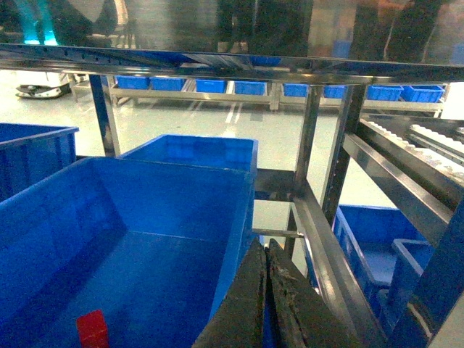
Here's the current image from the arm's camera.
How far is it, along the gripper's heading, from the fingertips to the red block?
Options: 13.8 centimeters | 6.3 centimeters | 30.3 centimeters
13.8 centimeters

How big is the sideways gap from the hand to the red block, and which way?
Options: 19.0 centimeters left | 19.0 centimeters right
19.0 centimeters left

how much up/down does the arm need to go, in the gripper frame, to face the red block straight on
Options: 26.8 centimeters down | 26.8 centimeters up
26.8 centimeters down

